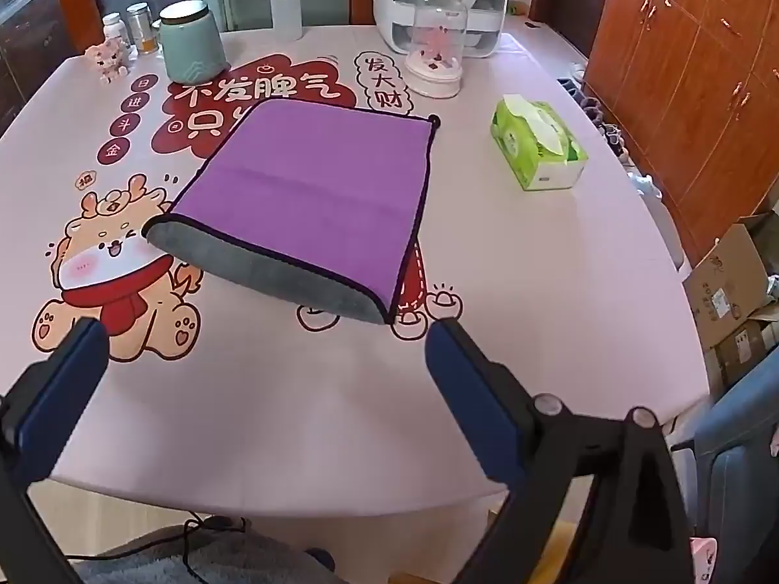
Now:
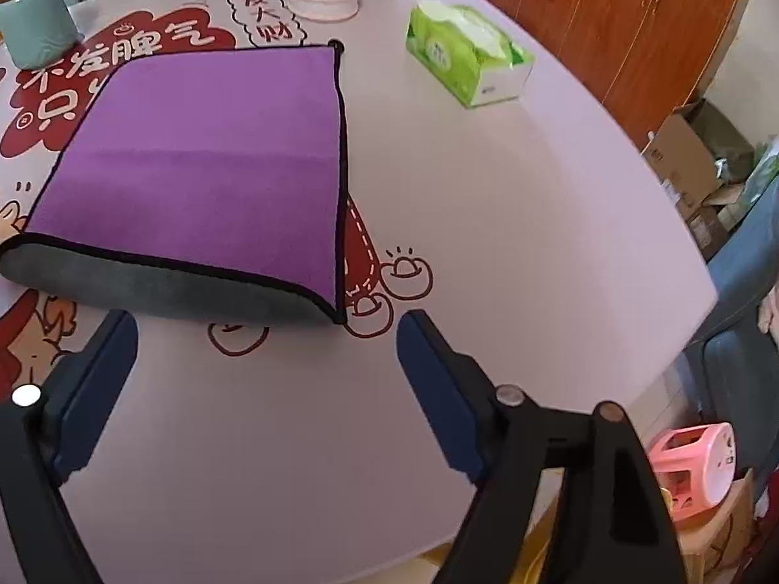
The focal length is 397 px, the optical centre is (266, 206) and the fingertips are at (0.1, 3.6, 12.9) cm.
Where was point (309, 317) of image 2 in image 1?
[369, 315]
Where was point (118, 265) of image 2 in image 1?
[243, 251]
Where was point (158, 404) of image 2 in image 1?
[249, 353]
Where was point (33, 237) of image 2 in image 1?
[180, 218]
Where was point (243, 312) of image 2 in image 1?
[324, 301]
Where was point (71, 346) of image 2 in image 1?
[193, 301]
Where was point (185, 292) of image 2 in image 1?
[287, 279]
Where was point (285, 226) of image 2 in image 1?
[366, 250]
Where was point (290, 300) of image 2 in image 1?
[360, 299]
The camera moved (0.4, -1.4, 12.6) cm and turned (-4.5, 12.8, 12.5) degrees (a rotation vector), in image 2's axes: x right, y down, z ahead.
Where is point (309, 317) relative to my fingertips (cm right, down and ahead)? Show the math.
Match in image 1: (369, 315)
Lens distortion: small
Without the rotation = (369, 315) rotated by (4.5, -12.8, -12.5) degrees = (294, 265)
Parallax in y = 265 - 317 = -52 px
Pixels from centre = 265 - 206 = 59 px
Depth = (focal length * move down - pixels from centre * move ahead) / parallax = (397 * (-1.4) - 59 * 12.6) / (-52) = (-555.8 - 743.4) / (-52) = -1299.2 / (-52) = 25.0 cm
Right of the camera ≈ 2.8 cm
Down from the camera ≈ 7.3 cm
Offset = (right, down, depth) - fingertips = (2.8, 7.3, 25.0) - (0.1, 3.6, 12.9) = (2.7, 3.7, 12.1) cm
Is that point where the fingertips would close? no
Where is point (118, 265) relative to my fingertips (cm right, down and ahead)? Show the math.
Match in image 1: (243, 251)
Lens distortion: too large to triangulate
Estimated depth ≈ 28.4 cm
Right of the camera ≈ -11.2 cm
Down from the camera ≈ 4.5 cm
Offset = (right, down, depth) - fingertips = (-11.2, 4.5, 28.4) - (0.1, 3.6, 12.9) = (-11.3, 0.9, 15.5) cm
Is that point where the fingertips would close? no
